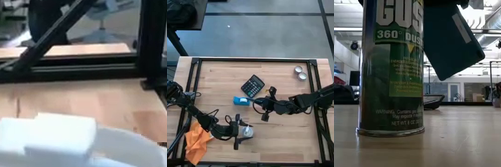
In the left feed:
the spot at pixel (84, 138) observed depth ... 7.4 cm
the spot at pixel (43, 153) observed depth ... 7.1 cm
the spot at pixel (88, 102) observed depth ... 52.0 cm
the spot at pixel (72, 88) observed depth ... 56.6 cm
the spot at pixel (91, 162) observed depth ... 7.1 cm
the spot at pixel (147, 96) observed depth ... 54.5 cm
